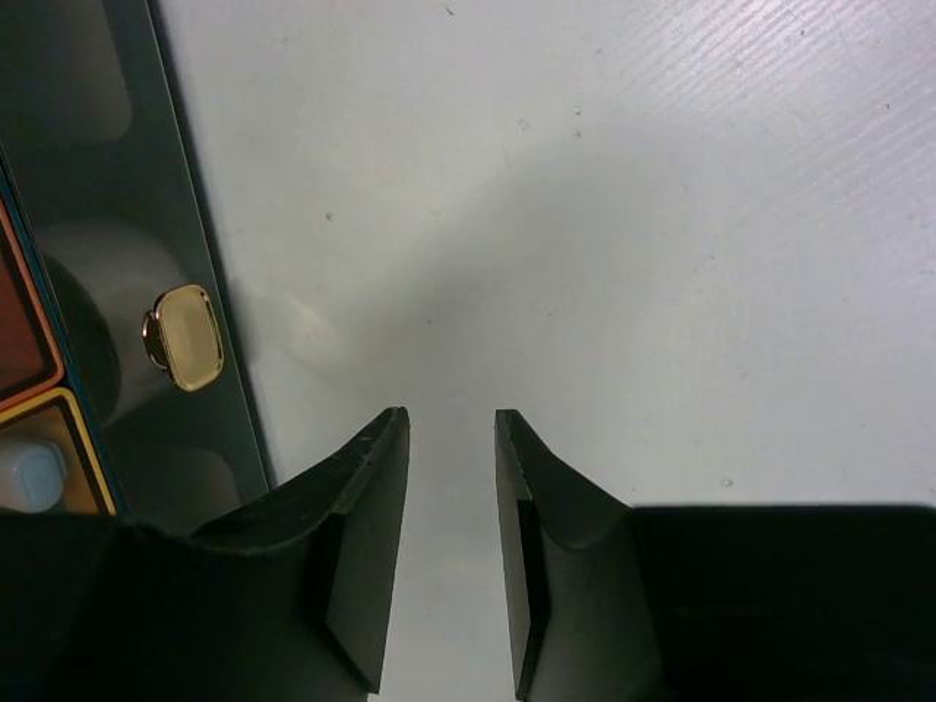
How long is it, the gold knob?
It's 38 mm long.
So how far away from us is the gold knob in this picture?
That's 207 mm.
